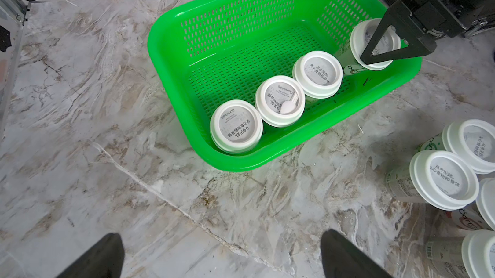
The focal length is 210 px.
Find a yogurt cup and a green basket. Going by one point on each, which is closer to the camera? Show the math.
Yogurt cup: pixel (437, 180), depth ~ 26.6 cm
Green basket: pixel (233, 38), depth ~ 40.3 cm
Depths: 26.6 < 40.3
Closer to the camera: yogurt cup
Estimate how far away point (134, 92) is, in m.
0.38
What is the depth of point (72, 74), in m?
0.39
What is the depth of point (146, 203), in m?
0.31
